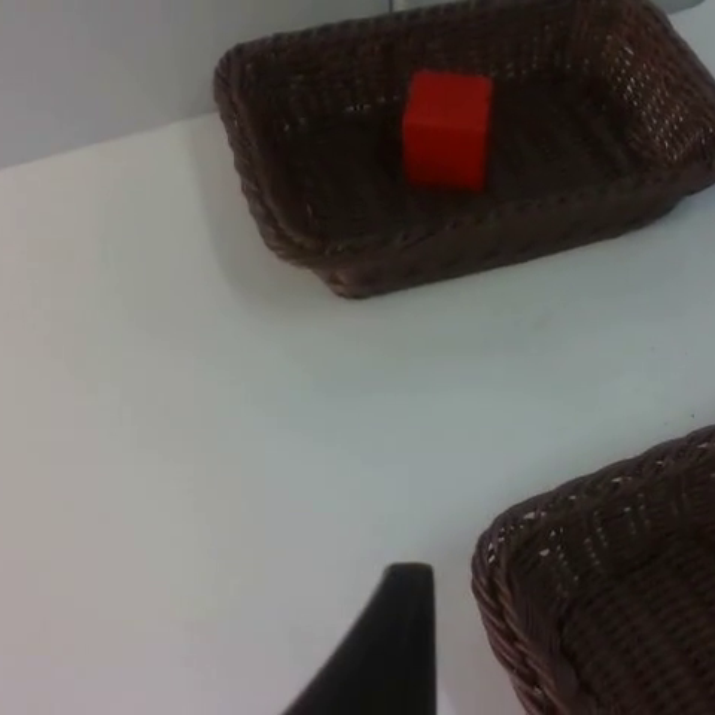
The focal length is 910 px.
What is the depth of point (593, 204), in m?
0.513
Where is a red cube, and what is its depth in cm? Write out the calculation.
Position in the image: (447, 110)
Edges: (441, 187), (451, 73)
Apparent size = sqrt((451 - 441)^2 + (187 - 73)^2) = 114 px
Physical size ≈ 6.8 cm
Distance = focal length * physical size / apparent size = 910 * 6.8 / 114 = 54.3 cm
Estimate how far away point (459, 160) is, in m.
0.557
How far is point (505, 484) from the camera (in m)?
0.485
